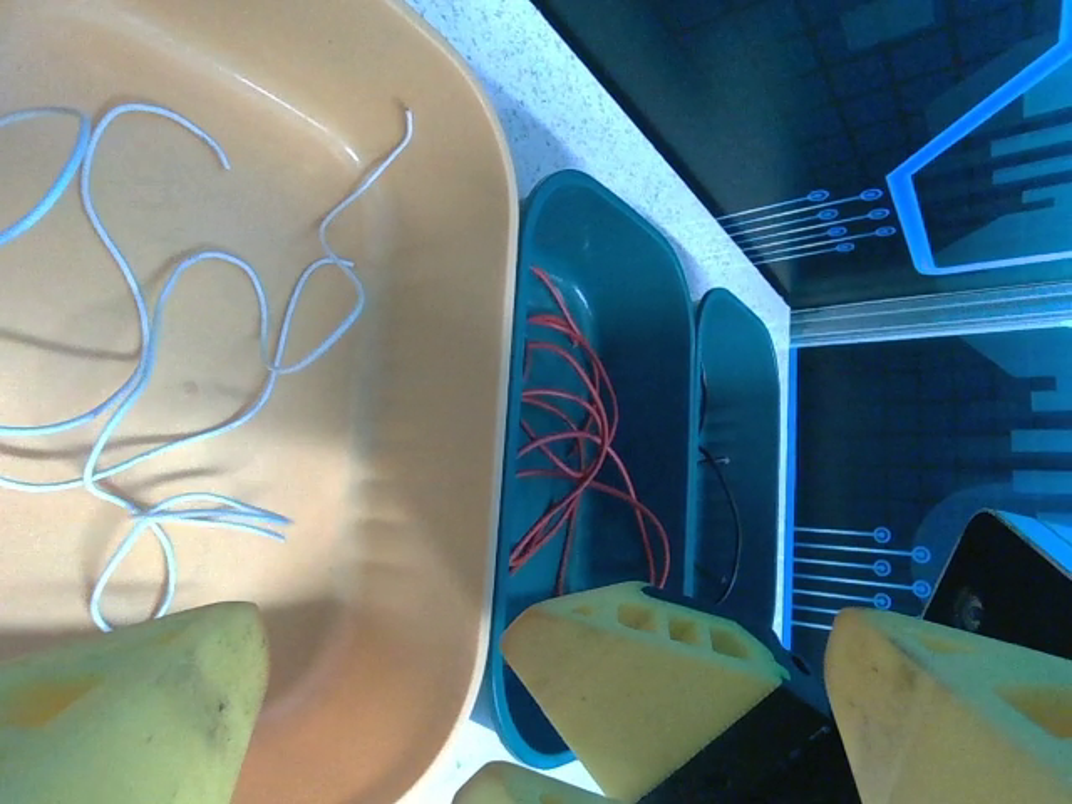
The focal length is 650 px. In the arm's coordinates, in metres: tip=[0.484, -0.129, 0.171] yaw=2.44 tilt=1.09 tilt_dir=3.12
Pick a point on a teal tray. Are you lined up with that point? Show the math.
Teal tray: at (628, 252)
Where the gripper would land if it went straight down: (91, 560)
Error right in the picture ≈ 0.227 m
Error up in the picture ≈ 0.145 m
Picture right, in the arm's axes = (cos(yaw), sin(yaw)) = (cos(2.44), sin(2.44)) = (-0.764, 0.645)
Picture up, in the arm's axes = (-sin(yaw), cos(yaw)) = (-0.645, -0.764)
Move = error right × picture right + error up × picture up = 0.227 × (-0.764, 0.645) + 0.145 × (-0.645, -0.764) = (-0.267, 0.036) m
Target = tip + move = (0.484, -0.129) + (-0.267, 0.036) = (0.217, -0.093) m
Length of the move = √((-0.267)² + 0.036²) = 0.269 m
Lined up (within 0.02 m)? 0.269 ≥ 0.02, so no
